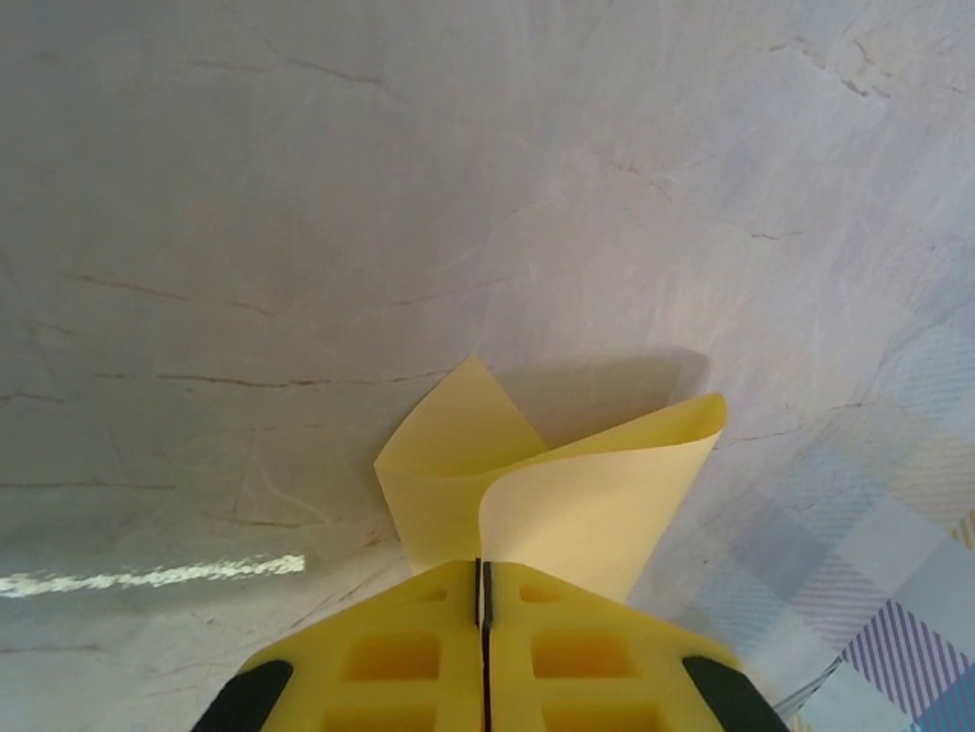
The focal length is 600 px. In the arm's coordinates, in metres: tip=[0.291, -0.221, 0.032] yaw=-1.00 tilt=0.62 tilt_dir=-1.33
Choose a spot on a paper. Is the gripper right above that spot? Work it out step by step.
Paper: pixel (550, 487)
Going straight down, the gripper lands at: (455, 557)
Error right in the image: about 0.018 m
Error up in the image: about 0.008 m
Image right, in the arm's axes = (cos(yaw), sin(yaw)) = (cos(-1.00), sin(-1.00)) = (0.540, -0.841)
Image up, in the arm's axes = (-sin(yaw), cos(yaw)) = (0.841, 0.540)
Move = error right * image right + error up * image up = 0.018 * (0.540, -0.841) + 0.008 * (0.841, 0.540) = (0.016, -0.011) m
Target = tip + move = (0.291, -0.221) + (0.016, -0.011) = (0.307, -0.232) m
Length of the move = sqrt(0.016^2 + (-0.011)^2) = 0.019 m
Lined up (within 0.02 m)? 0.019 < 0.02, so yes
